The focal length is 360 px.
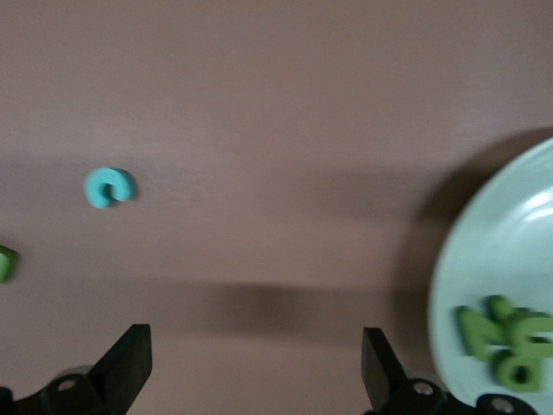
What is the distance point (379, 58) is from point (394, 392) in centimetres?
17.1

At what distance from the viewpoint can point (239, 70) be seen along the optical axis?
20.8 cm

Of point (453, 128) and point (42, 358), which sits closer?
point (453, 128)

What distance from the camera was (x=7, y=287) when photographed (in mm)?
226

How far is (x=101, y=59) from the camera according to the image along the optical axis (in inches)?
8.31

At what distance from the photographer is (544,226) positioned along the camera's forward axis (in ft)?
0.661

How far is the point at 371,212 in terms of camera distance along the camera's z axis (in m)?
0.211

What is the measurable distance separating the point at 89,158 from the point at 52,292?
0.288 ft

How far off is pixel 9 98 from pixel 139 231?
11.1 cm

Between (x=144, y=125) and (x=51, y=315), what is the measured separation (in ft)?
0.440

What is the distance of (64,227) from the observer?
0.221m

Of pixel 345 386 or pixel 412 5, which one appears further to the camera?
pixel 345 386

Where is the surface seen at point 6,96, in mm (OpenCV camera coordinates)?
(-163, -67, 216)

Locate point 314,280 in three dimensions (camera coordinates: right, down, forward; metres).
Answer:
(0.023, 0.044, 0.216)

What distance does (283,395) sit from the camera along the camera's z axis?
0.733 feet

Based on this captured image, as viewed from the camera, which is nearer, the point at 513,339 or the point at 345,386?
the point at 513,339

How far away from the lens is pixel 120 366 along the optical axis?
0.123 metres

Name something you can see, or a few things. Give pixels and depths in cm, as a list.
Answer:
- teal letter (107, 187): 21.6 cm
